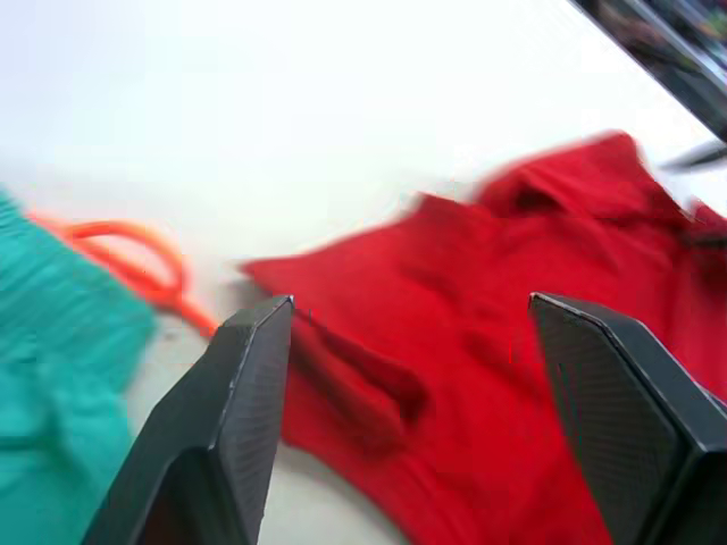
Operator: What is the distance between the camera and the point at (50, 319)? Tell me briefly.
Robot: 4.5in or so.
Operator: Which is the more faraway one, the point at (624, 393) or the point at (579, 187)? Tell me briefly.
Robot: the point at (579, 187)
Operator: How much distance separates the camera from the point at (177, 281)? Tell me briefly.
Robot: I'd say 6.1in.
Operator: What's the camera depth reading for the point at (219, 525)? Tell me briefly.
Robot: 2.4in or so.
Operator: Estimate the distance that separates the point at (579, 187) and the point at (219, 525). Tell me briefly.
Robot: I'd say 11.7in.
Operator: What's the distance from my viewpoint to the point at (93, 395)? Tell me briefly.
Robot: It's about 4.5in away.
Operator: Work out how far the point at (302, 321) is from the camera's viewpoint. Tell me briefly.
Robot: 6.4in from the camera.
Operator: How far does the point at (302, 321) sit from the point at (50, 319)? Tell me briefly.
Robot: I get 3.0in.
